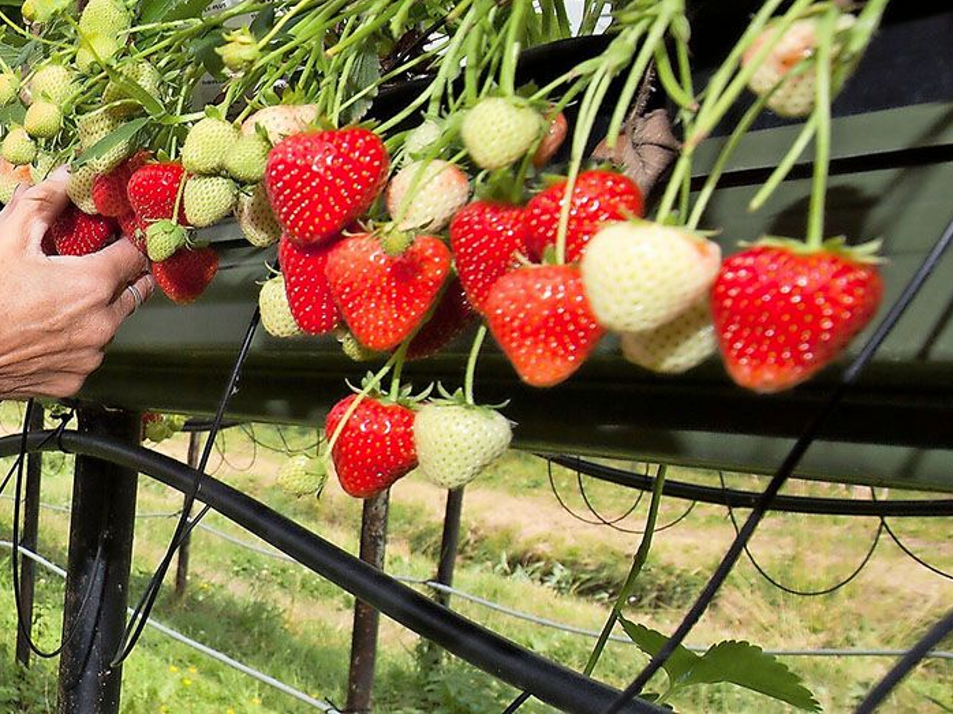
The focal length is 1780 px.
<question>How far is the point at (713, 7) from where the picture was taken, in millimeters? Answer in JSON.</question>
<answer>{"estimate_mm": 602}</answer>
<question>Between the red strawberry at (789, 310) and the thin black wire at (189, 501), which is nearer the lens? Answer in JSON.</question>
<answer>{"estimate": "red strawberry"}</answer>
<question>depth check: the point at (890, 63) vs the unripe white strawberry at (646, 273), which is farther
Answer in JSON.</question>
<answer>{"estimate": "point at (890, 63)"}</answer>
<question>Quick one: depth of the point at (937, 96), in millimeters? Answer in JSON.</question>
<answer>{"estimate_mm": 552}</answer>
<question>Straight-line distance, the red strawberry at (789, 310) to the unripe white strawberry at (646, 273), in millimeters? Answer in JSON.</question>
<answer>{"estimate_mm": 37}</answer>
